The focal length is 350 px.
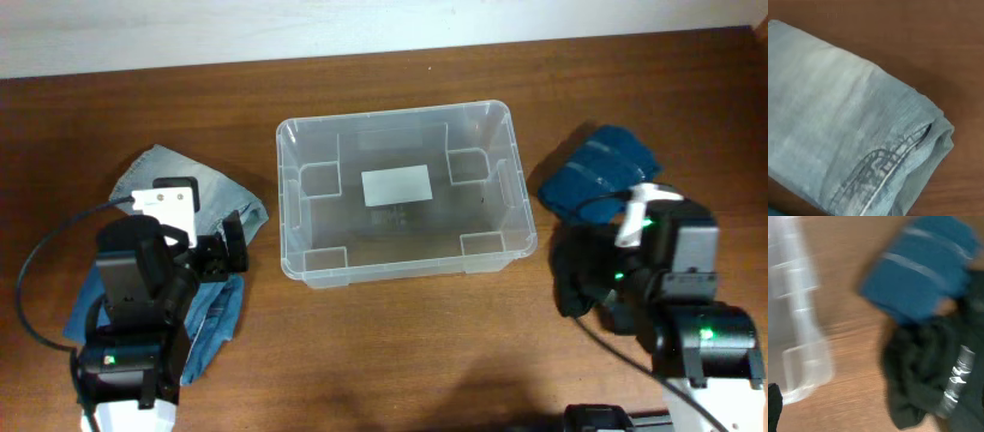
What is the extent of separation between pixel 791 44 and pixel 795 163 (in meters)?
0.132

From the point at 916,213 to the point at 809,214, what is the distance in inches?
3.96

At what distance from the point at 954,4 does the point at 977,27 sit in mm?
47

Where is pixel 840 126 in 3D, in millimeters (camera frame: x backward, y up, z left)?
(-338, -17, 32)

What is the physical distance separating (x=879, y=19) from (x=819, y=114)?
0.160 meters

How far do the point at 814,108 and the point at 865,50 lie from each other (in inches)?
4.32

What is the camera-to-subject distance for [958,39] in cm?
41.5

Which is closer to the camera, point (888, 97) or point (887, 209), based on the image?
point (887, 209)

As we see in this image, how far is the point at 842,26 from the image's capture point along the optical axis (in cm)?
44.5

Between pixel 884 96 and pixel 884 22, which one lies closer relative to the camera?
pixel 884 96

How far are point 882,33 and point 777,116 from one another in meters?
0.163

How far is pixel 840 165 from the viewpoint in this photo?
32.2 cm

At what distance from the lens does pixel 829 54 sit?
381mm

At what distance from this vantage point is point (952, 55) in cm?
40.6

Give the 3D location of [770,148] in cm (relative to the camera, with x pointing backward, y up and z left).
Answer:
(-34.9, -3.8, 9.8)

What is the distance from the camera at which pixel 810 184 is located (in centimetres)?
33.1

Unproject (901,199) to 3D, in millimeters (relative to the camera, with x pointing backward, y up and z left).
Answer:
(-329, -83, -24)

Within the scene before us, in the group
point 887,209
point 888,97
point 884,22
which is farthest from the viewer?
point 884,22

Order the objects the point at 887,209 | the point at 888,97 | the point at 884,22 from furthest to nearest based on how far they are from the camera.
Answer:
the point at 884,22
the point at 888,97
the point at 887,209

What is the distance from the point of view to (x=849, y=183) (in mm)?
310

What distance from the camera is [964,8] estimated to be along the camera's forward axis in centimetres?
43.5

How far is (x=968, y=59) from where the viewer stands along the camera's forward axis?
15.80 inches
